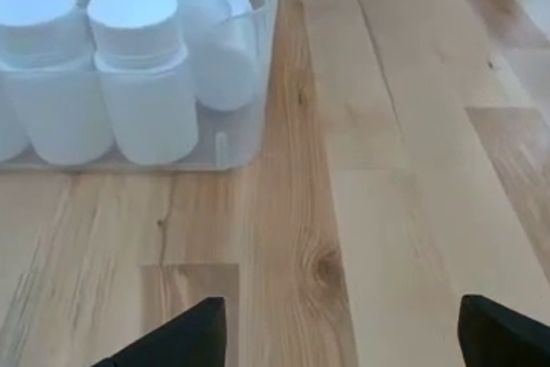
Relative to the jaws, the side-to-side position of the bottle cap at pixel column 31, row 14 is 11.5cm to the left.
Projected onto the approach axis, the distance from the fingertips to the bottle cap at pixel column 31, row 14 comes to 10.7cm.
